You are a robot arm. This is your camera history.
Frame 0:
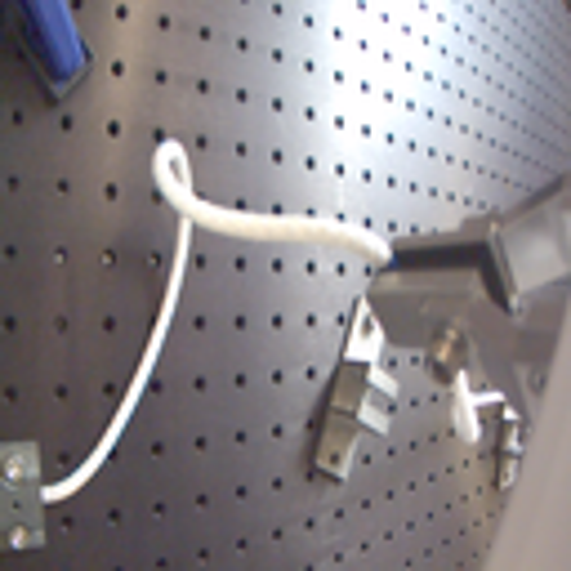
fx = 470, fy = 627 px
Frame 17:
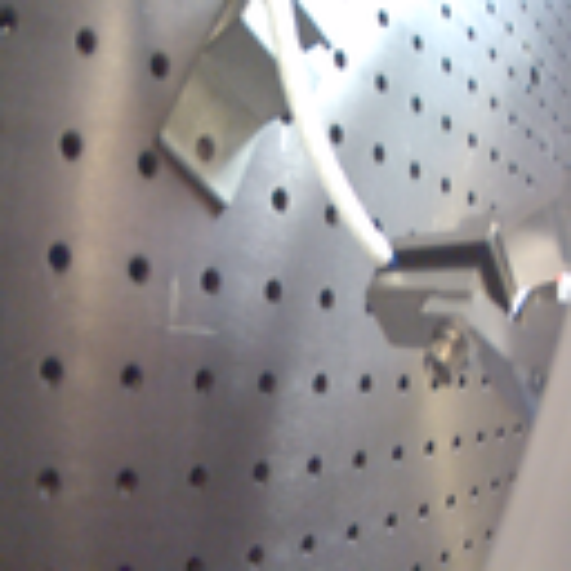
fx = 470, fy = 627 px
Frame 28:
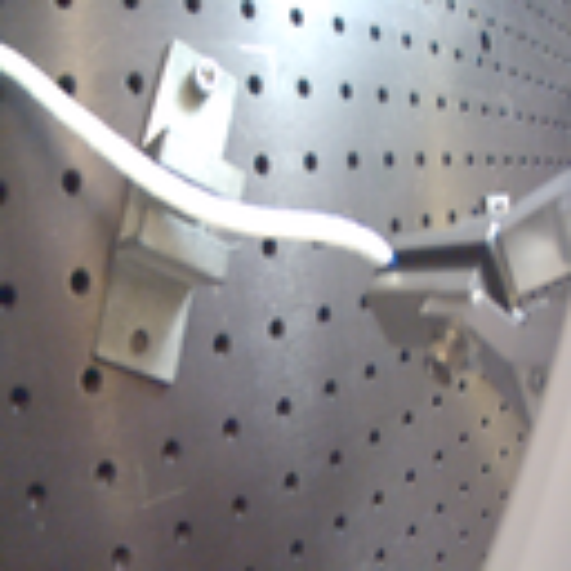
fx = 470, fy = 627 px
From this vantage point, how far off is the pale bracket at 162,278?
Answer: 157 mm.
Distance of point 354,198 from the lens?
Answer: 213 mm.
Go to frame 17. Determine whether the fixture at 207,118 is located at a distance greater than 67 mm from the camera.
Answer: Yes.
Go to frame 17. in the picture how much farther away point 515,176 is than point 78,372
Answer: 144 mm.
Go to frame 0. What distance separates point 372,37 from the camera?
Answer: 331 mm.
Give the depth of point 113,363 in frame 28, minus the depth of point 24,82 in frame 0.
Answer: -48 mm.
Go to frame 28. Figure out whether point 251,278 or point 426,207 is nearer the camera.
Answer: Point 251,278.
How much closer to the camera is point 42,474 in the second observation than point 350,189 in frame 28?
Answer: 82 mm.
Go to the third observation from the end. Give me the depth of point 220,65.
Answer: 259 mm.
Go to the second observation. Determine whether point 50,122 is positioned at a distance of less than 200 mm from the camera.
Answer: Yes.
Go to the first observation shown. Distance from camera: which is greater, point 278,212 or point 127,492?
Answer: Point 278,212.
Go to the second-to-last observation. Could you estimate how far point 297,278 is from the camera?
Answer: 169 mm.
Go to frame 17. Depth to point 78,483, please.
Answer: 123 mm.
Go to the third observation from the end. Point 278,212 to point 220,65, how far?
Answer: 76 mm.
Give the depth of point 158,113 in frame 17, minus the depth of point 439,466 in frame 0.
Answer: -229 mm.
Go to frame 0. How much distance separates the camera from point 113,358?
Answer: 222 mm.
